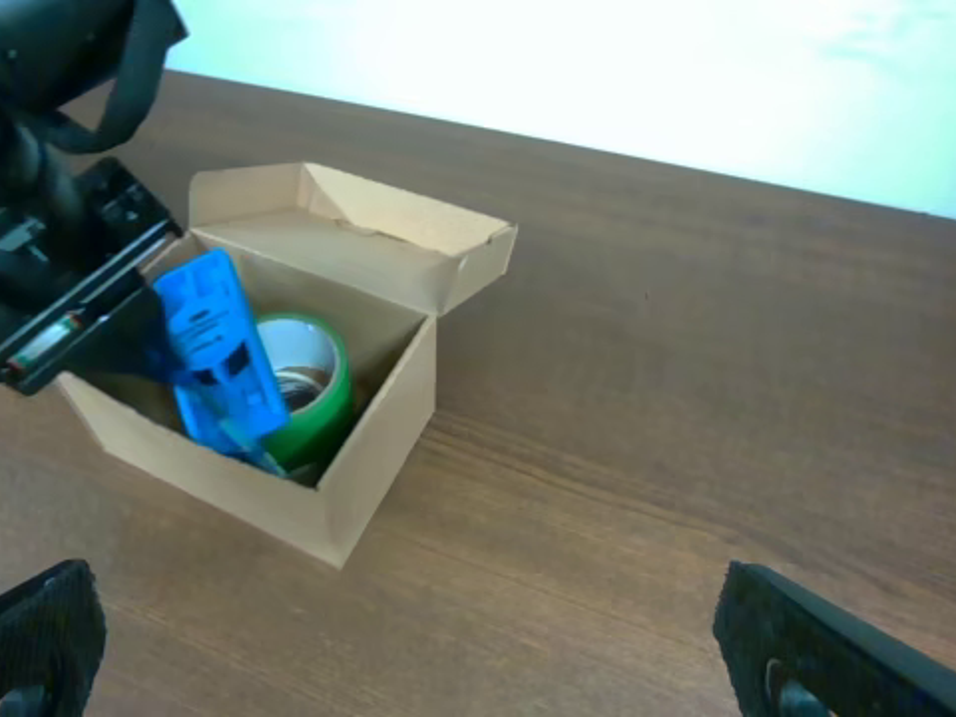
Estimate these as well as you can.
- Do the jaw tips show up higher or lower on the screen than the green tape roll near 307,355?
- Lower.
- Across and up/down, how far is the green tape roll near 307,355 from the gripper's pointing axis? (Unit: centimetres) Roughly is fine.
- Left by 7 cm; down by 11 cm.
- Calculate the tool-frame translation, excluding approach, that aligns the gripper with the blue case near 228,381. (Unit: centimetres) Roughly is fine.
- Left by 11 cm; down by 10 cm.
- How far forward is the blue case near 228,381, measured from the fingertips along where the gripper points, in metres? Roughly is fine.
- 0.26 m.
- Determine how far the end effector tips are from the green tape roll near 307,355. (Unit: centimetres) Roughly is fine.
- 35 cm.
